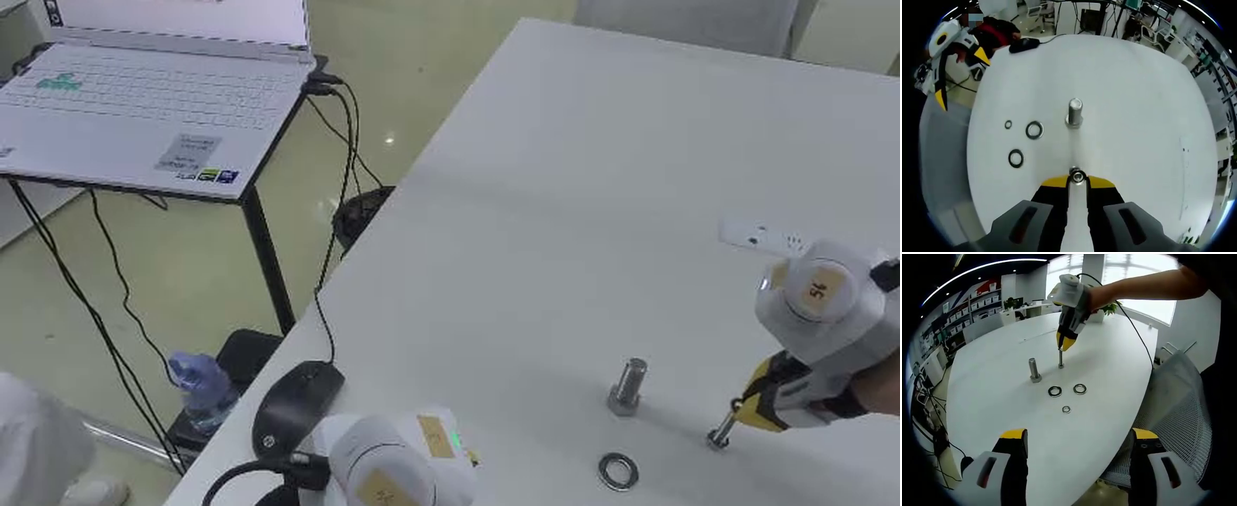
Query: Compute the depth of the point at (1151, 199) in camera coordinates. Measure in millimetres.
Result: 160 millimeters
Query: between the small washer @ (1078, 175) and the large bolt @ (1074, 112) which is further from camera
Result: The large bolt
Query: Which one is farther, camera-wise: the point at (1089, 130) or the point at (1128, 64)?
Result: The point at (1128, 64)
